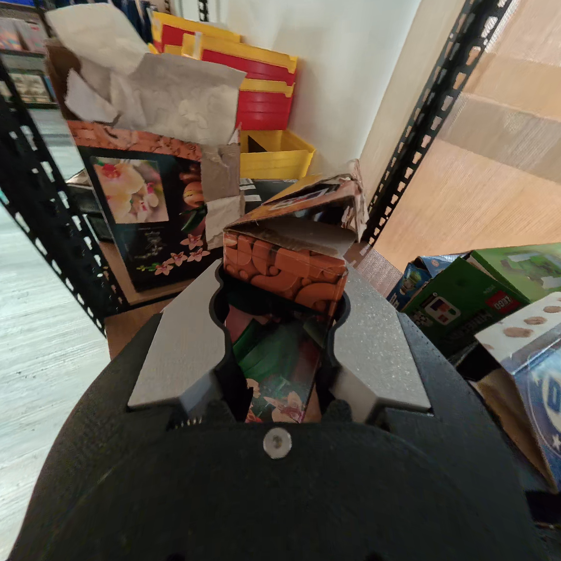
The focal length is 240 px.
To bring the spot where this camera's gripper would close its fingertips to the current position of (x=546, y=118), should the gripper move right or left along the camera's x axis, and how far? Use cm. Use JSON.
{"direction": "right", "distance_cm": 37.9}

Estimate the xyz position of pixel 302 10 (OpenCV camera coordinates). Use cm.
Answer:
(6.1, -74.4, 64.8)

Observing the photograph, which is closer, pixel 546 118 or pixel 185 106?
pixel 185 106

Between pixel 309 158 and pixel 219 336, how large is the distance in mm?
823

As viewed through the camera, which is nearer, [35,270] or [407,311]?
[407,311]

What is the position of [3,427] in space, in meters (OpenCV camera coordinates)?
(-1.358, 0.719, 1.155)

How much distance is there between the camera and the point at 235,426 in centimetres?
5.2

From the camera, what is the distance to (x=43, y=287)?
5.568ft

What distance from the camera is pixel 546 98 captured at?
0.33m

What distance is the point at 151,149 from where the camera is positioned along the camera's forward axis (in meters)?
0.26

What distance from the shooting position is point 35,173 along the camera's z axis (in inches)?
8.65

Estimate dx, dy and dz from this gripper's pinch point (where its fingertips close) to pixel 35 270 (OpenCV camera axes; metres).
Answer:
(-1.854, -0.061, 1.628)

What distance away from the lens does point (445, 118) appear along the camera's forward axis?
41.7cm

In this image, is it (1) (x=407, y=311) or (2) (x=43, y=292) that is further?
(2) (x=43, y=292)

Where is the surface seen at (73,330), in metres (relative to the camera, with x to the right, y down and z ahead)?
(-1.344, 0.323, 1.526)

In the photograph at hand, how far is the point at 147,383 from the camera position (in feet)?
0.21

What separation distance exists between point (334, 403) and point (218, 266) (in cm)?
8.4

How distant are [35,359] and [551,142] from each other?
2.20m

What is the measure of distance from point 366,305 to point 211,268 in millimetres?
74

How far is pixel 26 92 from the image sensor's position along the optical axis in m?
3.59

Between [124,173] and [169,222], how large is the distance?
0.257ft

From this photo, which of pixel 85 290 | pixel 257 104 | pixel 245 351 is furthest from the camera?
pixel 257 104

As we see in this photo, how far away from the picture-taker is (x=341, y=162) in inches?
26.93

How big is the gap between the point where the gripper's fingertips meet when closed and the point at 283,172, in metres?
0.70

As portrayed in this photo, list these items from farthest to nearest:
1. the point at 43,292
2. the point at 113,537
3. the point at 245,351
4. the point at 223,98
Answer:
the point at 43,292 > the point at 223,98 > the point at 245,351 > the point at 113,537

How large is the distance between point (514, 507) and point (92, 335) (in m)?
1.96

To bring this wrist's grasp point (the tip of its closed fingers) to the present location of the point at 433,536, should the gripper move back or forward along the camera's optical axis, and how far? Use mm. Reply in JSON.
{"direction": "back", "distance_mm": 114}
